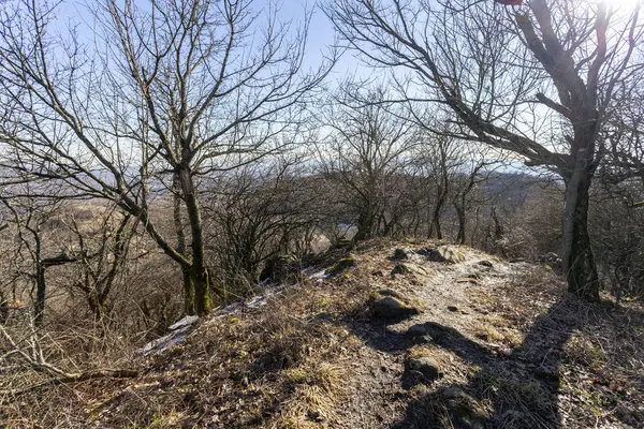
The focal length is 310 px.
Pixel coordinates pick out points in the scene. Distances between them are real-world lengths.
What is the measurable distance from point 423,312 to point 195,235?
166 inches

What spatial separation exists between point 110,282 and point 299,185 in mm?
5249

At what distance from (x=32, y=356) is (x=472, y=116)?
5567 millimetres

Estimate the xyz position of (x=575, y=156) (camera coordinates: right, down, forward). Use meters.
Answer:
(3.50, -0.81, 4.32)

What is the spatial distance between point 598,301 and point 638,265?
4.52m

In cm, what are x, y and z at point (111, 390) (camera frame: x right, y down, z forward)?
(-191, 160, 284)

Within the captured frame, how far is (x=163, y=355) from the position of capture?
3412mm

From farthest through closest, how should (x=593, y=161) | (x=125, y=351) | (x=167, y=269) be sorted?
1. (x=167, y=269)
2. (x=593, y=161)
3. (x=125, y=351)

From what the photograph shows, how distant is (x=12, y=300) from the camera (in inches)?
233

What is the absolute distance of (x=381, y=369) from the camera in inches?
110

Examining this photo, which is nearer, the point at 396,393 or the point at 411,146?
the point at 396,393

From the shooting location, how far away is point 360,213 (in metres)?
11.0

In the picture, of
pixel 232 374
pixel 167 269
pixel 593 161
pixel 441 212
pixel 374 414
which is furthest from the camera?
pixel 441 212

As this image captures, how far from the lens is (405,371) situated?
271 centimetres

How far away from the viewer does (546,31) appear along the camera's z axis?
3922 mm

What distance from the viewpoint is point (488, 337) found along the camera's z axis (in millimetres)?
3320

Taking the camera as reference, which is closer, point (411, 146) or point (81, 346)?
point (81, 346)

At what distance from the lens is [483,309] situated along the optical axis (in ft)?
13.6

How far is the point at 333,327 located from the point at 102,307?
17.9 ft

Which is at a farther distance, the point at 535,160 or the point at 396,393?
the point at 535,160

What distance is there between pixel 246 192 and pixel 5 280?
17.2 ft

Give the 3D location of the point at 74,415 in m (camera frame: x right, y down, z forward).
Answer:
(-1.95, 1.59, 2.47)

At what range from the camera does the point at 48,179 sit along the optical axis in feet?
15.5
